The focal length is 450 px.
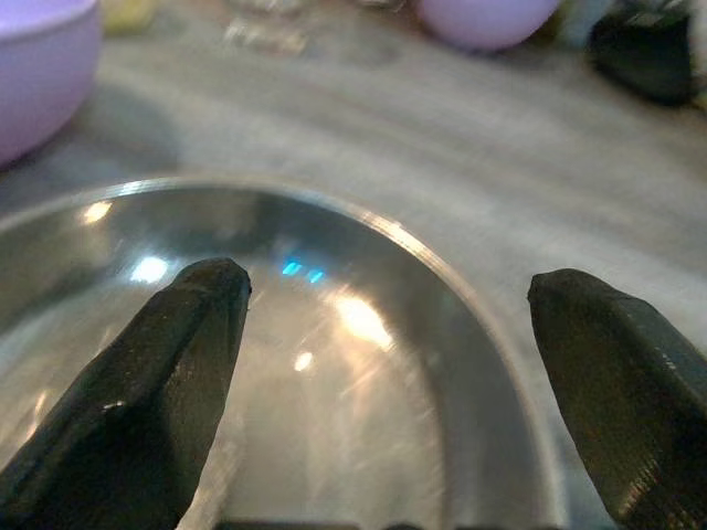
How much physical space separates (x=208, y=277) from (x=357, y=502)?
6.7 cm

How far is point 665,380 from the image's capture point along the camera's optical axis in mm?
60

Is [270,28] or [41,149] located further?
[270,28]

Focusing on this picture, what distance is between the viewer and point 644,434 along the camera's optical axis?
63 mm

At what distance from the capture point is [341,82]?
11.03 inches

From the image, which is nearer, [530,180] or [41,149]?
[41,149]

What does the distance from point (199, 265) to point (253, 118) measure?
0.15 metres

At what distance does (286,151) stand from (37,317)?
123 millimetres

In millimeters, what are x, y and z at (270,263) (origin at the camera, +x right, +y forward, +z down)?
(-29, 152, 2)

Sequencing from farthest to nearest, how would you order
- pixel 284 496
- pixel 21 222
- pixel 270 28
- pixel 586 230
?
pixel 270 28, pixel 586 230, pixel 21 222, pixel 284 496

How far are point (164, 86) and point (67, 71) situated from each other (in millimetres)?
79

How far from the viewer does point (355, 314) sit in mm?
146

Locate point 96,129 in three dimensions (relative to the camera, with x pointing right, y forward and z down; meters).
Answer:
(-0.113, 0.197, -0.056)

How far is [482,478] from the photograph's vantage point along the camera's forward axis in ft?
0.38

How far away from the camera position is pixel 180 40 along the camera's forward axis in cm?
27.9

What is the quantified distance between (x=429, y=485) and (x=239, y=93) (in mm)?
213

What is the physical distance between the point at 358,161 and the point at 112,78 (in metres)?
0.14

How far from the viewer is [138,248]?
141mm

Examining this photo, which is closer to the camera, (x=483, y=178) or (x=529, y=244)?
(x=529, y=244)

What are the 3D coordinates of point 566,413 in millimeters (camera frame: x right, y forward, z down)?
(41, 86, 30)

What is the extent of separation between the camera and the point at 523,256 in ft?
0.61

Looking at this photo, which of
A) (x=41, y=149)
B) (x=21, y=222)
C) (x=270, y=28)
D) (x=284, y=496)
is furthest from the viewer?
(x=270, y=28)

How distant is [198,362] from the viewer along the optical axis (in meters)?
0.07
